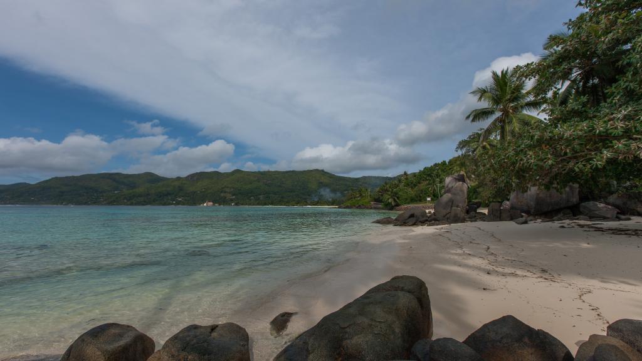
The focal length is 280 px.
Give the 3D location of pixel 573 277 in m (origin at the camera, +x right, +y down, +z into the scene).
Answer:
(5.85, 2.26, 6.41)

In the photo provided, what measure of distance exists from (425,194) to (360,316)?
249 feet

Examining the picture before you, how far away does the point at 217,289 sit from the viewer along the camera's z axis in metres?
7.55

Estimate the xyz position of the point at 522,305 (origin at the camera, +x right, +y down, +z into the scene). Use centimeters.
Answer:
(363, 225, 498)

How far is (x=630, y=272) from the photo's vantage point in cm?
648

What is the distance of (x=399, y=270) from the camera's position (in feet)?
27.8

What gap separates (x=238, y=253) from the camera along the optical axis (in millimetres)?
13000

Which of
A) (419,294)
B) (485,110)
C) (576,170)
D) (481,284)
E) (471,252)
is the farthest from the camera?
(485,110)

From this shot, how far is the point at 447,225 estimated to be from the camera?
2386 centimetres

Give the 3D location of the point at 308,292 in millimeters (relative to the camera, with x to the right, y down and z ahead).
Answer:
(-321, 2798, 6914)

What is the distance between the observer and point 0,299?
23.0 ft

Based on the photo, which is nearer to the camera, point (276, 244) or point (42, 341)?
point (42, 341)

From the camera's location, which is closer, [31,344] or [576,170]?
[31,344]

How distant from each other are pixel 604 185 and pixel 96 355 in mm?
23727

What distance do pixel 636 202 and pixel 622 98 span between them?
1347cm

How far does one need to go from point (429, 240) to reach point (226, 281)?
10.9 m

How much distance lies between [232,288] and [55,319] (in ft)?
11.9

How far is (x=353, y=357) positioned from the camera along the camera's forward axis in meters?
3.02

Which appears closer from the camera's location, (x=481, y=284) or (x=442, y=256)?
(x=481, y=284)

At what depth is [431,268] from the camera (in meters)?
8.34

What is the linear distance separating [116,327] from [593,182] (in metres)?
17.1

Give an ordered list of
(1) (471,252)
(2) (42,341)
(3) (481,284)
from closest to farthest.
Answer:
(2) (42,341)
(3) (481,284)
(1) (471,252)

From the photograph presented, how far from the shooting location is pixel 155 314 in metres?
5.99
